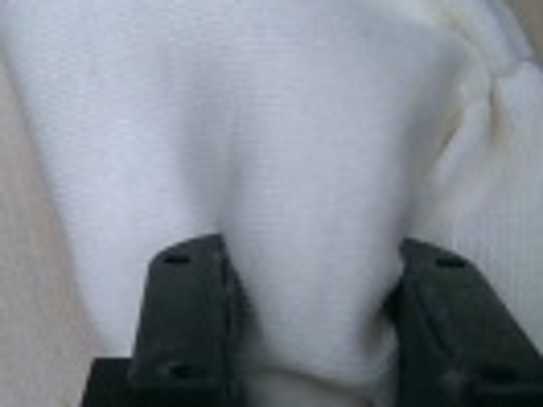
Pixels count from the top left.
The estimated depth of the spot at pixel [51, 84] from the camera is 3.6 inches.
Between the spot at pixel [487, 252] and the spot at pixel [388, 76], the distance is 0.9 inches.
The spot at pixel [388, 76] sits 3.4 inches from the camera.
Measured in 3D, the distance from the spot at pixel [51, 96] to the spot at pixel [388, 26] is 1.4 inches.
